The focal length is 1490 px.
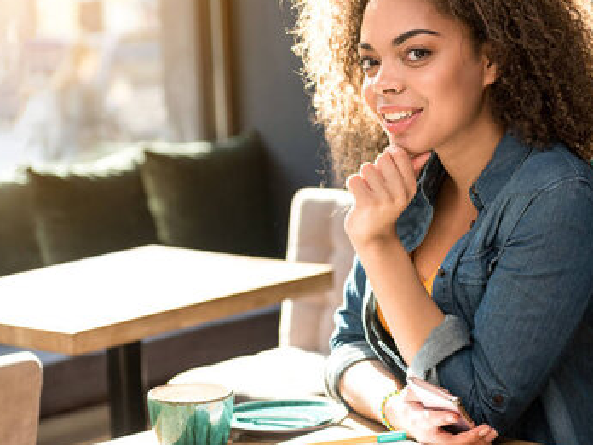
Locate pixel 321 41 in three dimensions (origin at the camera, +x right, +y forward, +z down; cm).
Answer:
(4, 221, -27)

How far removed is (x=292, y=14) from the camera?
4.98 metres

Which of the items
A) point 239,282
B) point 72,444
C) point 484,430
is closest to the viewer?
point 484,430

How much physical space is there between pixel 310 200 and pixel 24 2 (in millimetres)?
1730

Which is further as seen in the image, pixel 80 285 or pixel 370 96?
pixel 80 285

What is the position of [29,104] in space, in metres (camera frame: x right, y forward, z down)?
(-0.86, 4.77, -0.38)

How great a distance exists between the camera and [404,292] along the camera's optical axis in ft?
6.01

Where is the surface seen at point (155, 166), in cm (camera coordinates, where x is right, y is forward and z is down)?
(-45, 471, -18)

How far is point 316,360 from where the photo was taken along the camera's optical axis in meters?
3.35

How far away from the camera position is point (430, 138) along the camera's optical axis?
192cm

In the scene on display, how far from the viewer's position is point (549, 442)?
71.1 inches

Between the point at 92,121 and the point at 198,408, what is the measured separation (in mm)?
3360

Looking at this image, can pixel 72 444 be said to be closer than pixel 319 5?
No

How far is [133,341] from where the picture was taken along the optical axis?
10.1 feet

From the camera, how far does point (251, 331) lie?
14.7 feet

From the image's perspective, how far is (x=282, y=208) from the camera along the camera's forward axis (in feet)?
16.6

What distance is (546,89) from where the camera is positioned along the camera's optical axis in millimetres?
1921

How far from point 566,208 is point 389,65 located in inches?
12.0

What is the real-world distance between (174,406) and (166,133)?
353cm

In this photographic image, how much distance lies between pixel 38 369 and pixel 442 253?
0.57 meters

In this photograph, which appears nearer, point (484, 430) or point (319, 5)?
point (484, 430)

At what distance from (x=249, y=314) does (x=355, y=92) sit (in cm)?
237

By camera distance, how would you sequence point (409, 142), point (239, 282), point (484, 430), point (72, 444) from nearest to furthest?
point (484, 430)
point (409, 142)
point (239, 282)
point (72, 444)
